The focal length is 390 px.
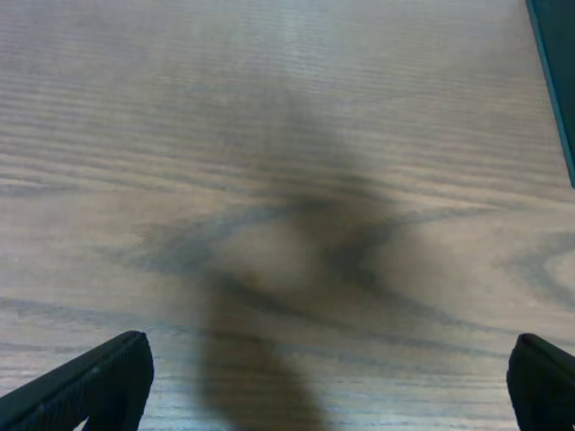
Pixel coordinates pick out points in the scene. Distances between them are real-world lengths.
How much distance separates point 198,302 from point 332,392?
0.083 meters

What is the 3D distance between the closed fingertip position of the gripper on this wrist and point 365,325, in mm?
117

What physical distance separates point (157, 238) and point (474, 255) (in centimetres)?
18.1

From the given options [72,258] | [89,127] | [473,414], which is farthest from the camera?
[89,127]

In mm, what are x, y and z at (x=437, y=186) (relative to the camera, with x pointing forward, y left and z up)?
(233, -93, 18)

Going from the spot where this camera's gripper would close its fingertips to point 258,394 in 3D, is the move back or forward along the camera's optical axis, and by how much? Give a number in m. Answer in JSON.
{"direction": "forward", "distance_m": 0.099}

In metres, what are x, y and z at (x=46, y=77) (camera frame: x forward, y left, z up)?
(0.259, 0.151, 0.087)

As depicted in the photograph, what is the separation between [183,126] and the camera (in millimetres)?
247

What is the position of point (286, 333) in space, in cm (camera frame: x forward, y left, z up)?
(20.4, 0.0, -6.2)

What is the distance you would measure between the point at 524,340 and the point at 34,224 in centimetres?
23.9

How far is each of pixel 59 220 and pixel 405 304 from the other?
196mm

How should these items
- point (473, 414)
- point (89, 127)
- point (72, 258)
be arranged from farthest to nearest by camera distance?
1. point (89, 127)
2. point (72, 258)
3. point (473, 414)

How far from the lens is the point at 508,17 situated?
0.929 feet

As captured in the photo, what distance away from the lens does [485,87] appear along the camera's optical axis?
259 mm

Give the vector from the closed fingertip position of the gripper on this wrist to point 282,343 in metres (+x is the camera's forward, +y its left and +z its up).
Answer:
(0.107, 0.011, -0.032)

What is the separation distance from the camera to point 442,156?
9.47 inches

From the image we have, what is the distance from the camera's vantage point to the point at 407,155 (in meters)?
0.240

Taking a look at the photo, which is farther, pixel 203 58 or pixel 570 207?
pixel 203 58

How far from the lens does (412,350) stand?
0.200 metres

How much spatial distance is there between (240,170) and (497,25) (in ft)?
0.742

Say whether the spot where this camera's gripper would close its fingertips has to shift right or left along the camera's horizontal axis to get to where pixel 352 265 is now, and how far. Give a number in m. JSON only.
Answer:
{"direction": "right", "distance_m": 0.028}

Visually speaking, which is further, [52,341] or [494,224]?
[494,224]

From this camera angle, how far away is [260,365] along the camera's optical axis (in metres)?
0.198

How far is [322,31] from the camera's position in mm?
275

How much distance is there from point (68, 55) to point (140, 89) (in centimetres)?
5.4

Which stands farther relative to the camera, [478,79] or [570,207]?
[478,79]

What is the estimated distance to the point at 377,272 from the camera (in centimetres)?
21.5
